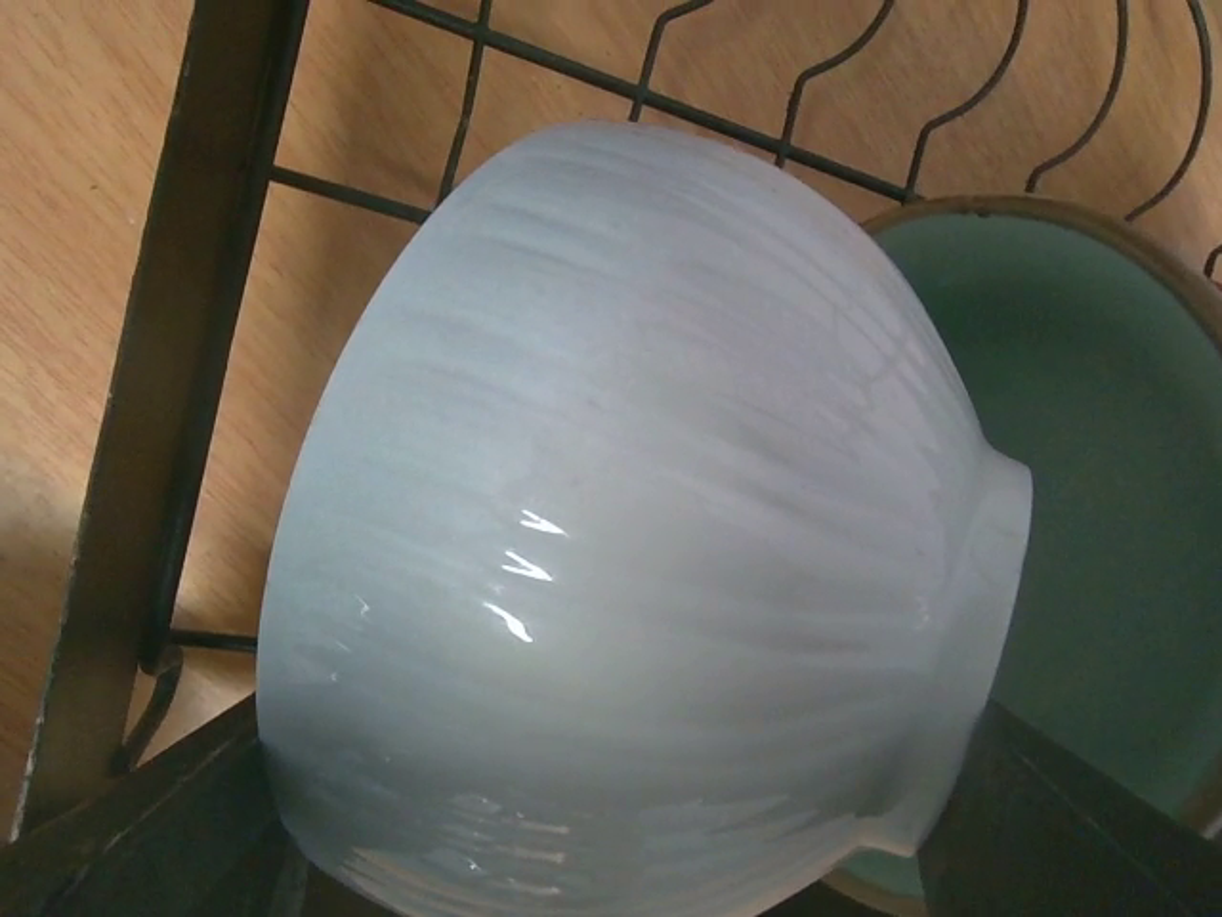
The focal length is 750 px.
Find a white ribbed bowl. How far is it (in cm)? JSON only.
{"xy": [646, 558], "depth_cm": 7.0}
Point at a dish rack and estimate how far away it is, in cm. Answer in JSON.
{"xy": [218, 167], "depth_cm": 11.4}
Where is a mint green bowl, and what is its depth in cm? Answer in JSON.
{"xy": [1083, 339], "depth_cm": 11.5}
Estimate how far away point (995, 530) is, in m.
0.081
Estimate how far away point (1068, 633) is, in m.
0.110
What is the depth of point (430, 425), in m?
0.071
